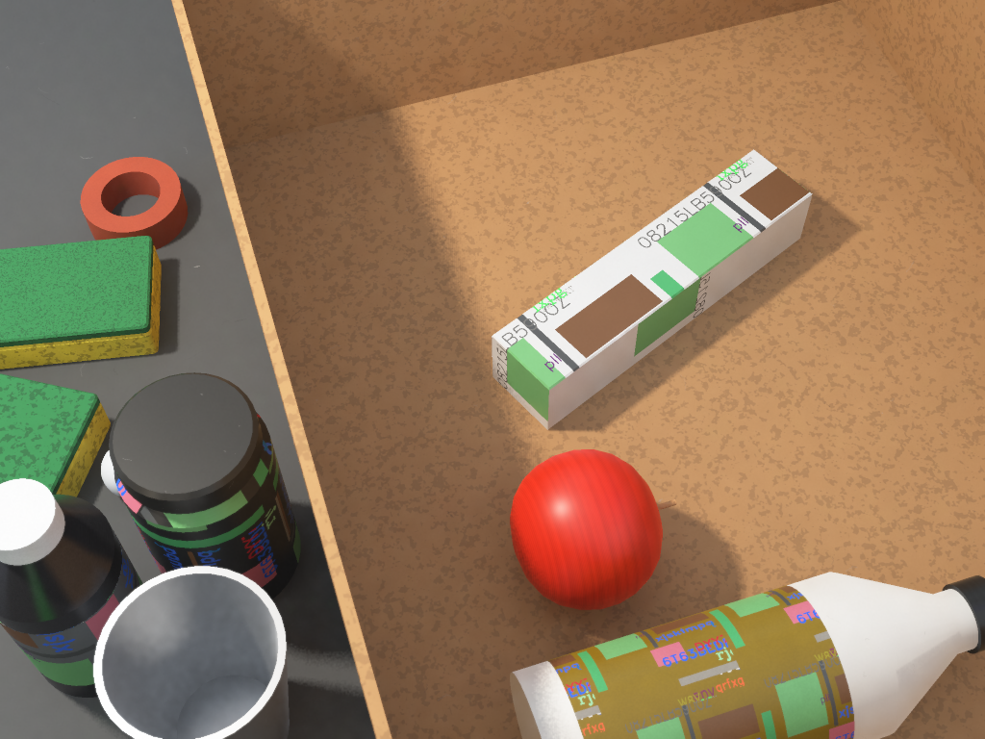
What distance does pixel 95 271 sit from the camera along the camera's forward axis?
683 mm

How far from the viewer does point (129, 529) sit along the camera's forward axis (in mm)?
629

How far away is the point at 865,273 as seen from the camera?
70.3 cm

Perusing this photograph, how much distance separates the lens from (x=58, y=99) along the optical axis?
78.7 cm

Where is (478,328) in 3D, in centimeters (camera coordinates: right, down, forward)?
(-0.7, -2.1, 68.7)

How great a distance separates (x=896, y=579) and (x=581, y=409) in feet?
0.551

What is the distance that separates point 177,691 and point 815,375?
1.117 feet

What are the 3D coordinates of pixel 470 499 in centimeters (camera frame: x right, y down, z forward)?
(-1.0, 6.2, 63.2)

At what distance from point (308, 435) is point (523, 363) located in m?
0.113

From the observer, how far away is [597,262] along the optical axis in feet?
2.174

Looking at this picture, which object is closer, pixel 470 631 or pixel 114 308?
pixel 470 631

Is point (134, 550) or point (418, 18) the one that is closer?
point (134, 550)

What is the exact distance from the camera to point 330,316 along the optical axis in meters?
0.693

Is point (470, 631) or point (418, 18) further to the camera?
point (418, 18)

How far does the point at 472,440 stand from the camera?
650 millimetres

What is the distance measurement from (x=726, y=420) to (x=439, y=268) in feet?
0.567

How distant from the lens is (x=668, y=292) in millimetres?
652
